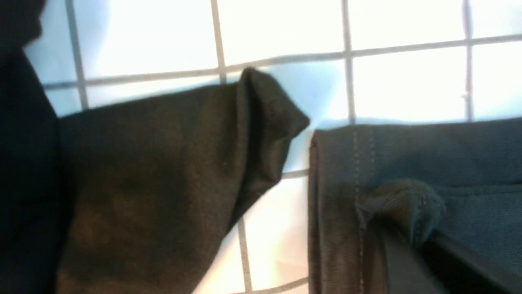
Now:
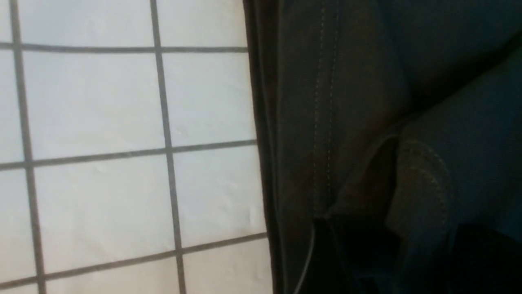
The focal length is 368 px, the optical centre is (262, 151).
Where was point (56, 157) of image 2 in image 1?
out of view
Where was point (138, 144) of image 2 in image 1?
out of view
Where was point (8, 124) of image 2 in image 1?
out of view
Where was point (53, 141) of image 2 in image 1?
out of view
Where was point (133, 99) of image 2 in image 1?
out of view
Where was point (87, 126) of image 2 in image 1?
out of view
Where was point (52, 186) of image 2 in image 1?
out of view
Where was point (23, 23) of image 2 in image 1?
out of view
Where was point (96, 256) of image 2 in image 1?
out of view
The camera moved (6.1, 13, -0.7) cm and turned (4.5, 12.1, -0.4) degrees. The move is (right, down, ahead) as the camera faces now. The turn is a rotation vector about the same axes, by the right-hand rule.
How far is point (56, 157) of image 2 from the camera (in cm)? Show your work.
Same point in image 1: out of view, so can't triangulate
Depth by eye ≈ 12.6 cm
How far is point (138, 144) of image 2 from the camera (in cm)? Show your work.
Same point in image 1: out of view, so can't triangulate
Depth by eye ≈ 13.5 cm
